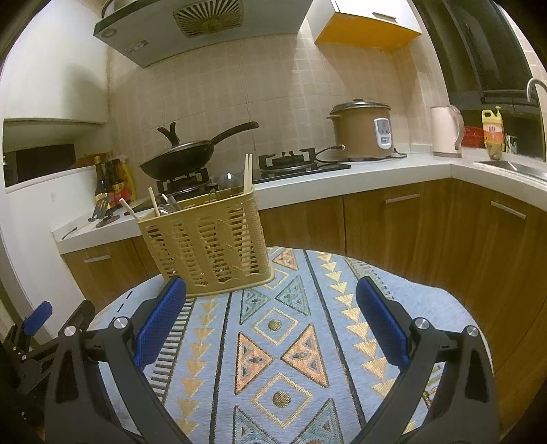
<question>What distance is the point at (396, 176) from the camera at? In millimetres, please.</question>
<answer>509 millimetres</answer>
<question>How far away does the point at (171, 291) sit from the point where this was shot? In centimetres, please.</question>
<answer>9.5 centimetres</answer>
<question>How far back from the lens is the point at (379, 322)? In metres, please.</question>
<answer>0.080 metres</answer>
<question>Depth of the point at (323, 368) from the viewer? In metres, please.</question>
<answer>0.168 metres</answer>
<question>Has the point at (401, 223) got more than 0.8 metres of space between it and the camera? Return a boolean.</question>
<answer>false</answer>
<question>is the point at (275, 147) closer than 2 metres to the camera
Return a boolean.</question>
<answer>true</answer>
